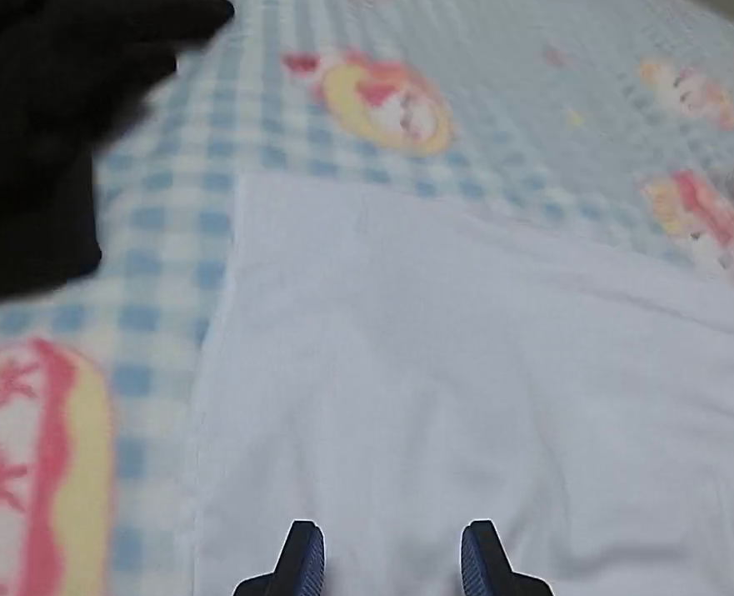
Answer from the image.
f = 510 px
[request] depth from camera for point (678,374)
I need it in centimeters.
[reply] 23.8
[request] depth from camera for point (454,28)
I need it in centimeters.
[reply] 51.7
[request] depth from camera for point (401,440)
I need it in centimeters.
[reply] 17.7
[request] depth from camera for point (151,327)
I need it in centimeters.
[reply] 18.4
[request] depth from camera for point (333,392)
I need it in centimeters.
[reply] 18.6
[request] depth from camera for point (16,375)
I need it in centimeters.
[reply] 15.7
